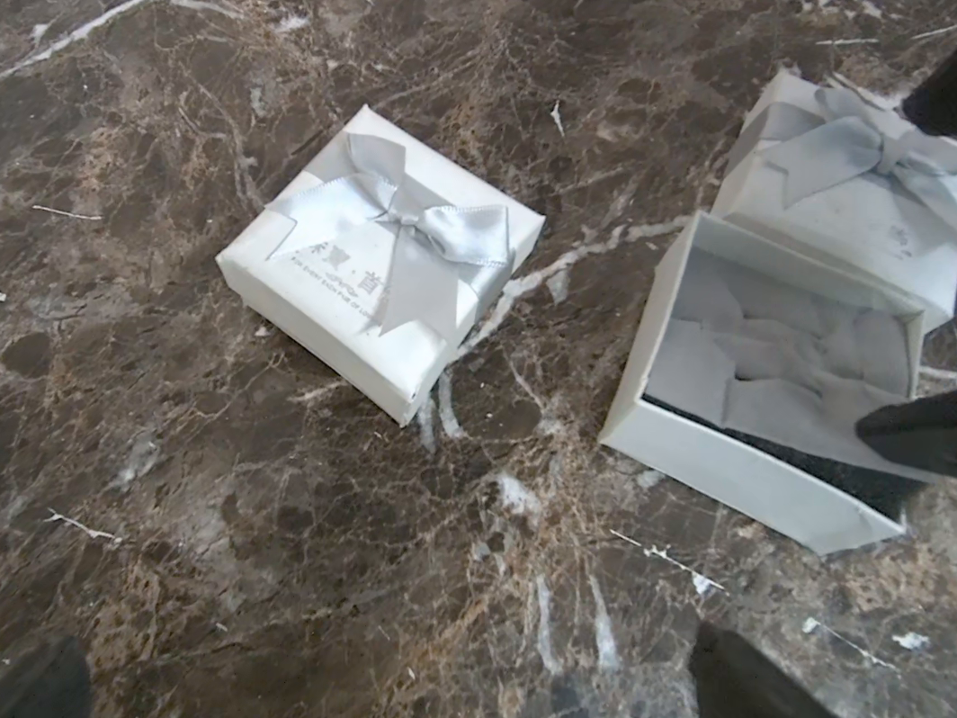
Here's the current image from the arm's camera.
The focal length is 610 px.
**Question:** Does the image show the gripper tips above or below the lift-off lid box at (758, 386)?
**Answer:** below

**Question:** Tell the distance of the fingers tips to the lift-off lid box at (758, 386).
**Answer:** roughly 0.127 m

